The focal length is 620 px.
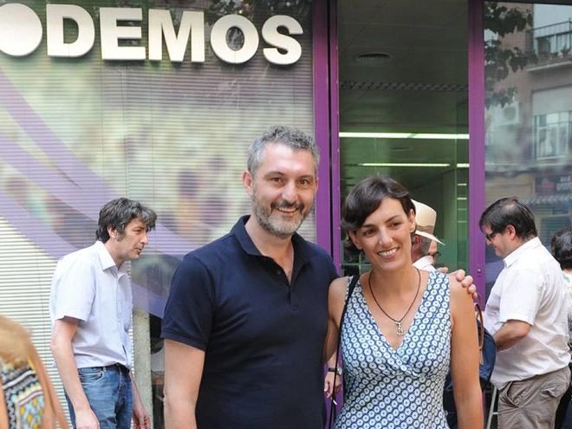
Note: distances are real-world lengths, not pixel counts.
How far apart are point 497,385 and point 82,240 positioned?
2892 mm

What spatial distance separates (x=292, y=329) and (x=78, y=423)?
1742 millimetres

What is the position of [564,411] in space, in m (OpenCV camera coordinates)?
(1.73, 1.22, 3.89)

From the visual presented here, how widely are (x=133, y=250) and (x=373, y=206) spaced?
1930 mm

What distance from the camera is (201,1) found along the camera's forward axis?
4.55 m

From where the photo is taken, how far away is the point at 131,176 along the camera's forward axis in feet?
14.8

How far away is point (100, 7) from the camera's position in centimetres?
441

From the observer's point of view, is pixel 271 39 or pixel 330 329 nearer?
pixel 330 329

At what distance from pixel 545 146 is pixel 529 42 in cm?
87

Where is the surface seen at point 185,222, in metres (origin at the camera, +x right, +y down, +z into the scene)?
(-0.74, 0.06, 4.56)

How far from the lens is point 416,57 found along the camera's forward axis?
6.50m

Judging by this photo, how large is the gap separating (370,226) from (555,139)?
11.9ft

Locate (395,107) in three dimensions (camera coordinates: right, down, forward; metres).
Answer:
(1.33, -1.30, 7.58)

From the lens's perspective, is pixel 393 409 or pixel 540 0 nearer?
pixel 393 409

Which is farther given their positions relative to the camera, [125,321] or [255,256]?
[125,321]

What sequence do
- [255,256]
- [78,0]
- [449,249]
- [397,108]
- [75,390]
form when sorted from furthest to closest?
[397,108]
[449,249]
[78,0]
[75,390]
[255,256]

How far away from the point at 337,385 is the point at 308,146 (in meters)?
1.07

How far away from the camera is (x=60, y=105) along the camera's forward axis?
4.44 m

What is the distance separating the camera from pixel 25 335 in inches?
53.0

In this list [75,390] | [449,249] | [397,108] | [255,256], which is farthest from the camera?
[397,108]

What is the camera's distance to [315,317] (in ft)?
6.84

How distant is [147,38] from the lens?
447cm

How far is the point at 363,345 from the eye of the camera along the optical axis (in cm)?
209
